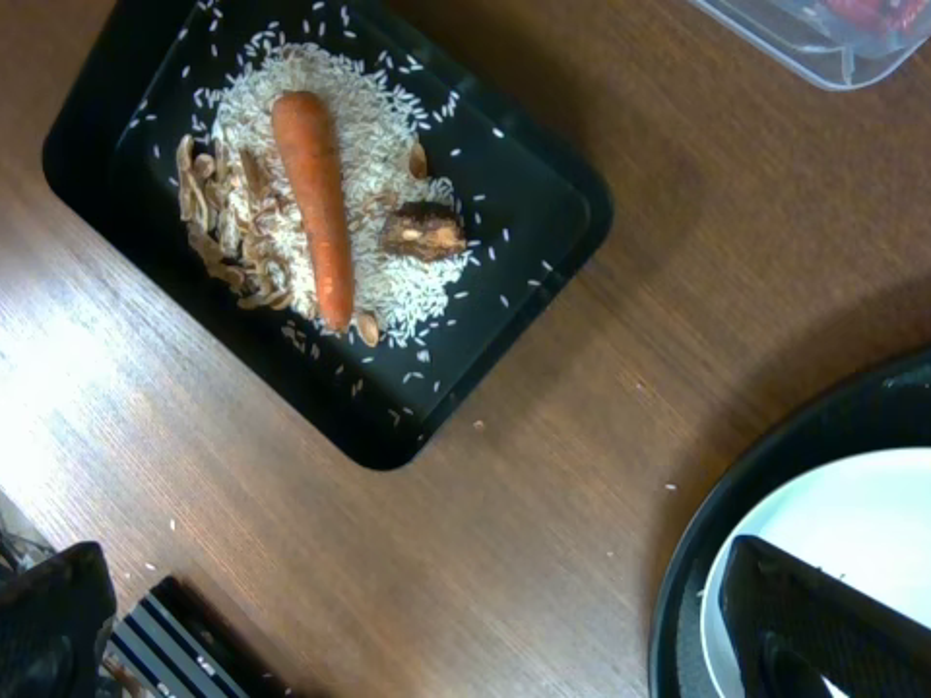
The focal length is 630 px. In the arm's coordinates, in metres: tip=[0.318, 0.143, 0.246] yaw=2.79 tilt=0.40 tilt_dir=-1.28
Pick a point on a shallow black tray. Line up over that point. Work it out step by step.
Shallow black tray: pixel (130, 107)
Where the gripper would land: (537, 350)
Offset right in the image ≈ -0.240 m
Offset up in the image ≈ 0.136 m
Image right, in the arm's axes = (cos(yaw), sin(yaw)) = (cos(2.79), sin(2.79)) = (-0.939, 0.344)
Image up, in the arm's axes = (-sin(yaw), cos(yaw)) = (-0.344, -0.939)
Move = offset right × image right + offset up × image up = -0.240 × (-0.939, 0.344) + 0.136 × (-0.344, -0.939) = (0.179, -0.210) m
New position = tip + move = (0.318, 0.143) + (0.179, -0.210) = (0.497, -0.067) m
Distance to move = √(0.179² + (-0.210)²) = 0.276 m
Lined up already (within 0.02 m)? 0.276 ≥ 0.02, so no
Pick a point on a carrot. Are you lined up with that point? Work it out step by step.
Carrot: pixel (301, 123)
Where the gripper would land: (537, 350)
Offset right in the image ≈ -0.119 m
Offset up in the image ≈ 0.116 m
Image right, in the arm's axes = (cos(yaw), sin(yaw)) = (cos(2.79), sin(2.79)) = (-0.939, 0.344)
Image up, in the arm's axes = (-sin(yaw), cos(yaw)) = (-0.344, -0.939)
Move = offset right × image right + offset up × image up = -0.119 × (-0.939, 0.344) + 0.116 × (-0.344, -0.939) = (0.072, -0.150) m
New position = tip + move = (0.318, 0.143) + (0.072, -0.150) = (0.390, -0.007) m
Distance to move = √(0.072² + (-0.150)²) = 0.166 m
Lined up (within 0.02 m)? 0.166 ≥ 0.02, so no
